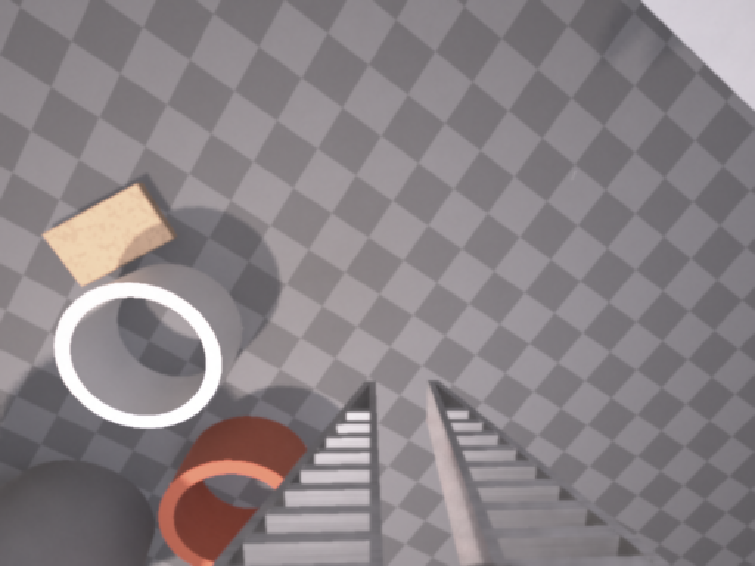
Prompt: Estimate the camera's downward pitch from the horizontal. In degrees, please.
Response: about 74°

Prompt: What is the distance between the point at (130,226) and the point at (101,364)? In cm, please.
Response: about 8.9 cm

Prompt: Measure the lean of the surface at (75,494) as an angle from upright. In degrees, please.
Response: about 7°

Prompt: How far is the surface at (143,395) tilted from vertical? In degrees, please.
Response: about 0°

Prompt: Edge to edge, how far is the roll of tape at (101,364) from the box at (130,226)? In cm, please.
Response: about 0.6 cm

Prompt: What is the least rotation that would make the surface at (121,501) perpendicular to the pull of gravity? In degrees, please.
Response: about 82°

